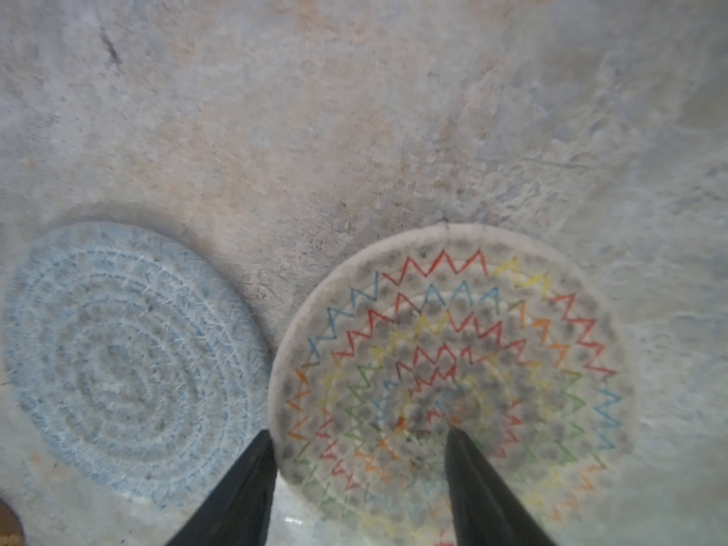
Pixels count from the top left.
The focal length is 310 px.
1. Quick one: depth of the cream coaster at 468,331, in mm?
~91 millimeters
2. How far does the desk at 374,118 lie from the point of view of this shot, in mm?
~84 millimeters
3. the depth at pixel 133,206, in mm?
~100 millimeters
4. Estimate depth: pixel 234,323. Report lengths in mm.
~99 millimeters
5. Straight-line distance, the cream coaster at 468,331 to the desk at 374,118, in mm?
~63 millimeters
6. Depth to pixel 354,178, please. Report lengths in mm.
~88 millimeters
